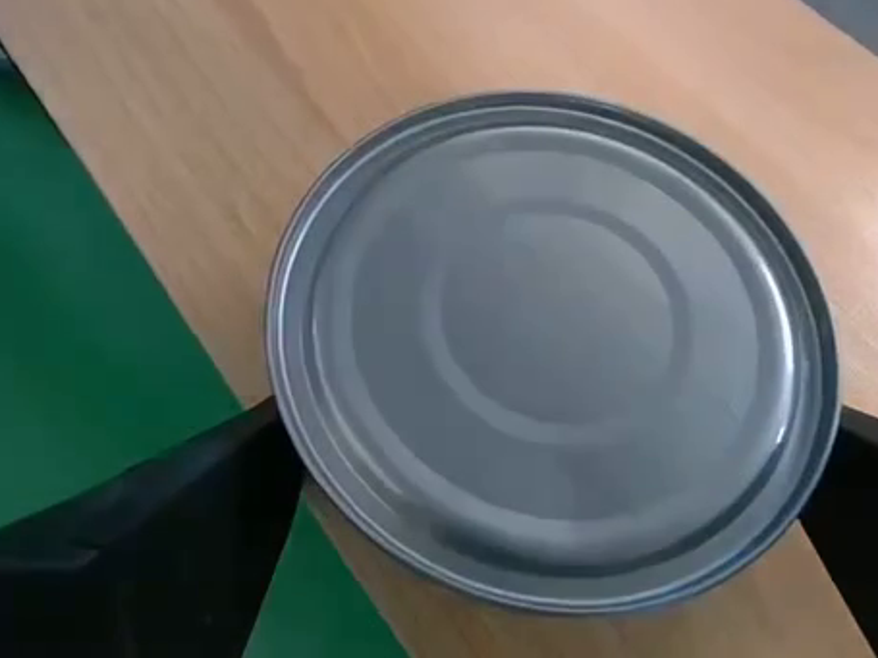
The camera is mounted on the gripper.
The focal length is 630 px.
Aligning the fingers with the silver-lidded tin at pixel column 550, row 348, as seen in the wrist camera, takes a vertical move of 0.020 m up.
The range from the camera to the silver-lidded tin at pixel column 550, row 348 is 0.088 m.
